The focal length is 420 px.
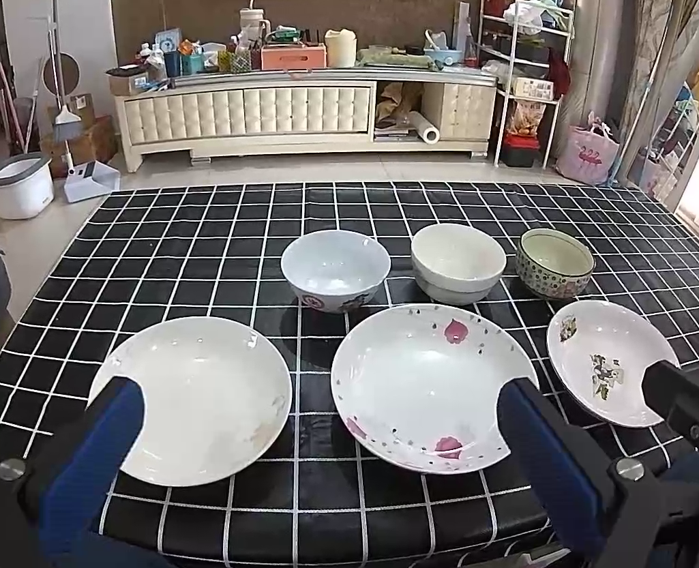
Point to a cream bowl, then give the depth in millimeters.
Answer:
[459,262], 502 millimeters

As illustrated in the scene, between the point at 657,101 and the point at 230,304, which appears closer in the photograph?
the point at 230,304

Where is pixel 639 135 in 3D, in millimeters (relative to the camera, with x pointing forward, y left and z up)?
(1726, -1560, 745)

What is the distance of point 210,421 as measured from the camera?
331mm

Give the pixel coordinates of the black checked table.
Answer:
[203,249]

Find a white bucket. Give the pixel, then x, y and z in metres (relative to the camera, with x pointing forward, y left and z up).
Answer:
(19,184), at (1.237, 1.298, 0.374)

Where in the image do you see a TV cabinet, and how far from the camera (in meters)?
(305,112), 1.677 meters

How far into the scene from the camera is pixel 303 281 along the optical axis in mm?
449

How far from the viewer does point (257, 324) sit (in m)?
0.435

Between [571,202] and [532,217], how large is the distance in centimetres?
13.5

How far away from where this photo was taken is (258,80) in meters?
1.534

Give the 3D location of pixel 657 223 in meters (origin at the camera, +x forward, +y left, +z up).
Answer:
(0.666, -0.621, 0.107)

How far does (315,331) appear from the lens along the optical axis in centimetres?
43.4

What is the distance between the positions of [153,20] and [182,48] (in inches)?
16.76

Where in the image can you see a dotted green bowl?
(556, 262)

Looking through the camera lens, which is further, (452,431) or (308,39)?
(308,39)

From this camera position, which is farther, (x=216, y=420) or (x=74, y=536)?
(x=216, y=420)

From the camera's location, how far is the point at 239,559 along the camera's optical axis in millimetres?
248

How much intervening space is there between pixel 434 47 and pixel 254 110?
909 millimetres

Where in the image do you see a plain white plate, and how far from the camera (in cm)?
[193,399], 34.7 cm

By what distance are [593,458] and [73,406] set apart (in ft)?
1.347

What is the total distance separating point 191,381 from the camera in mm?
359

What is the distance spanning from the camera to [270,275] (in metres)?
0.500
